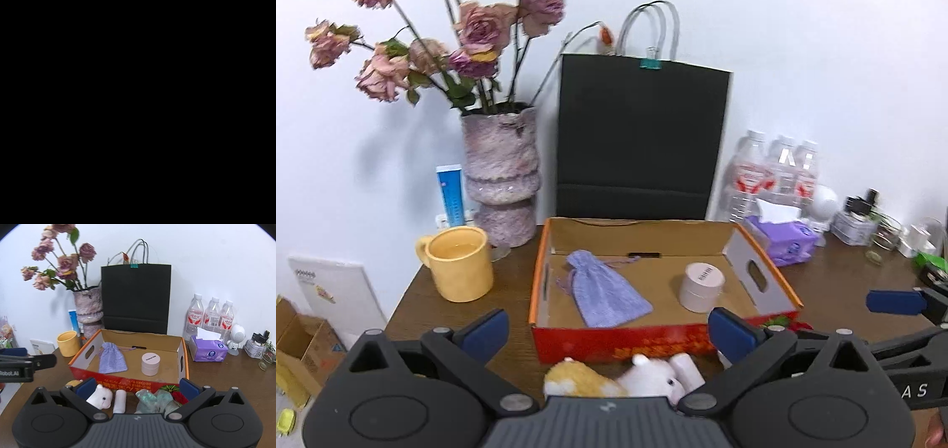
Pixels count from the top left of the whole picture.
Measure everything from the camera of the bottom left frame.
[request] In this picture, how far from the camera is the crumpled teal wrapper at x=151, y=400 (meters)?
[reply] Around 0.275 meters.
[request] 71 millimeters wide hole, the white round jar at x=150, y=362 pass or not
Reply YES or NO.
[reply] YES.
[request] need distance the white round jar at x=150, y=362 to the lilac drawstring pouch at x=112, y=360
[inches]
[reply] Around 5.6 inches.
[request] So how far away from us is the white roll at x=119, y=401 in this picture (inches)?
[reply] Around 11.5 inches.
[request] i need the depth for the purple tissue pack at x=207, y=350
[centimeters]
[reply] Around 41.1 centimeters.
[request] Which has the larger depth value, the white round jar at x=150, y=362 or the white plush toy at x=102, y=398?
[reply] The white round jar.
